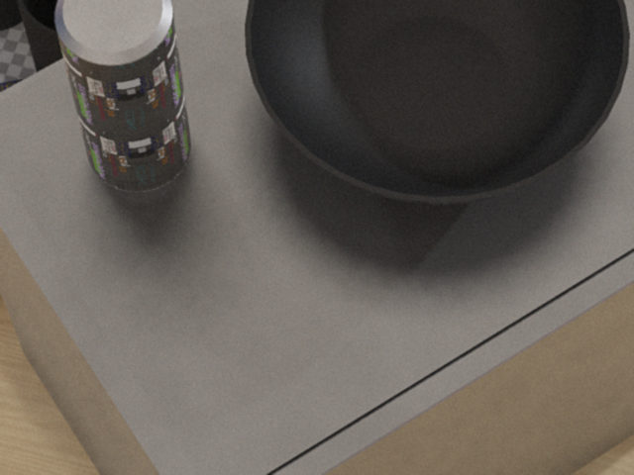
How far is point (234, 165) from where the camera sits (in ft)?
3.278

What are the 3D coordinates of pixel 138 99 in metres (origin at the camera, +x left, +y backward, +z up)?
(0.082, -0.906, 0.064)

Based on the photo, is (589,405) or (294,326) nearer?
(294,326)

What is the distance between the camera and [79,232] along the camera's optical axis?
984mm

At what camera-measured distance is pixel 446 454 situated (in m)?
1.026

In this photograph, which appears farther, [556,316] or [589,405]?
[589,405]

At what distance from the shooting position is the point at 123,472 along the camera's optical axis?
3.583 ft

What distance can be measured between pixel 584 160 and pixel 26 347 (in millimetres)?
413

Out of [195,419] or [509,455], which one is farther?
[509,455]

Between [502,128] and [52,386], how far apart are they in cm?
36.3

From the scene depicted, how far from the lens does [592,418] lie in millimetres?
1150

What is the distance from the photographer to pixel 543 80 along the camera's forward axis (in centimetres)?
100.8

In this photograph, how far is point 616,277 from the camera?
97.1 centimetres

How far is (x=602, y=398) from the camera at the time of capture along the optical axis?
112.5 centimetres

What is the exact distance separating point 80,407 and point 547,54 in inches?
13.08

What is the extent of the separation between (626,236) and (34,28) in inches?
18.47

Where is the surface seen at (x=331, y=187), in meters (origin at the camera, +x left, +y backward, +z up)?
(-0.007, -0.993, 0.025)

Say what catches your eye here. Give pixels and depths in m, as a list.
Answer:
- bowl [438, 88]: 1.013 m
